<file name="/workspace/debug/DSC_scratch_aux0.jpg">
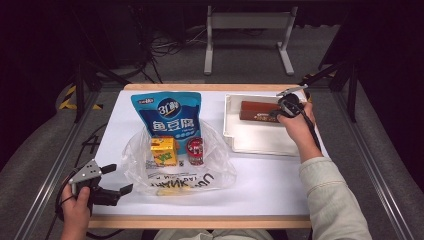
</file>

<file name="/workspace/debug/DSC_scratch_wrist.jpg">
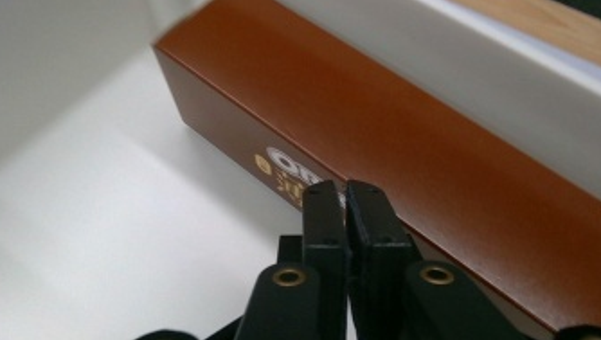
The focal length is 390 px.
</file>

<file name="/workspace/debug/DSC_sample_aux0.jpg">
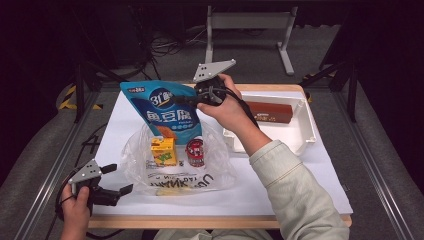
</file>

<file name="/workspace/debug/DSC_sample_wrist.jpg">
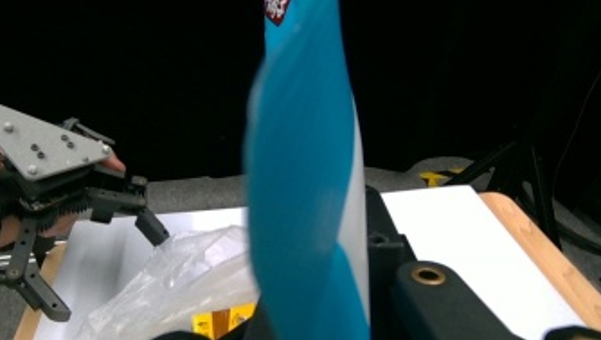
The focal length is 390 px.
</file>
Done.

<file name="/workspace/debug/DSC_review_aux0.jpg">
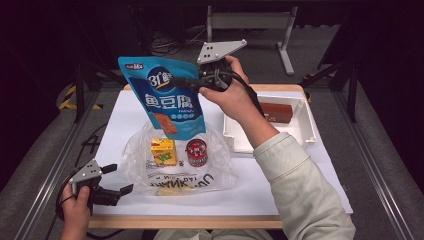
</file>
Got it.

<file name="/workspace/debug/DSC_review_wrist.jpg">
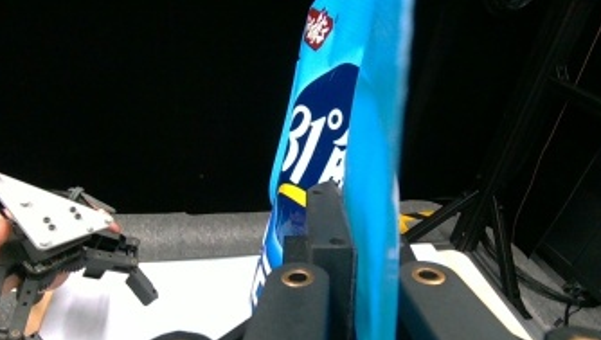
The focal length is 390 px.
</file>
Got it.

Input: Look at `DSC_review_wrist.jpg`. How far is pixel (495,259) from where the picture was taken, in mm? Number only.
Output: 1527
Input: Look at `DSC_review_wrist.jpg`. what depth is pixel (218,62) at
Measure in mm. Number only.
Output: 1062
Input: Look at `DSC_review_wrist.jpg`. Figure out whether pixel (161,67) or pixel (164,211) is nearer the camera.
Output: pixel (161,67)
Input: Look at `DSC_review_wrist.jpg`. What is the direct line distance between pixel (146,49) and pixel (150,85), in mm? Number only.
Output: 94
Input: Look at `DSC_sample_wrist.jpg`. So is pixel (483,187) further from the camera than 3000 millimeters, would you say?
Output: No
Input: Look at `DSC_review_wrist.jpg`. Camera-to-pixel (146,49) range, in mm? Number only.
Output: 996
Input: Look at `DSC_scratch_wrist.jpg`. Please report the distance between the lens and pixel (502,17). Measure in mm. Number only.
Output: 268
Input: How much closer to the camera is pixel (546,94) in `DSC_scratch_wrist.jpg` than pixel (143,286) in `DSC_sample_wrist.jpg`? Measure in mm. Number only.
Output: 189
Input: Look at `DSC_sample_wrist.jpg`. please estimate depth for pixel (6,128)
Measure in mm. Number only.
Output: 263
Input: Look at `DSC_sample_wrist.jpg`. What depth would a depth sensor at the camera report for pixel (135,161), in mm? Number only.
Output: 1181
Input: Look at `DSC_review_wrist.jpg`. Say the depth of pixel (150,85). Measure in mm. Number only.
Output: 1045
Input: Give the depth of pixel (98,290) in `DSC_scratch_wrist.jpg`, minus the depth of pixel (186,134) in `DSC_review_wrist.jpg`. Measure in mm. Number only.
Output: -976
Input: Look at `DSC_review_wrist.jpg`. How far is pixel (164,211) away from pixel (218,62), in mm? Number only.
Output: 518
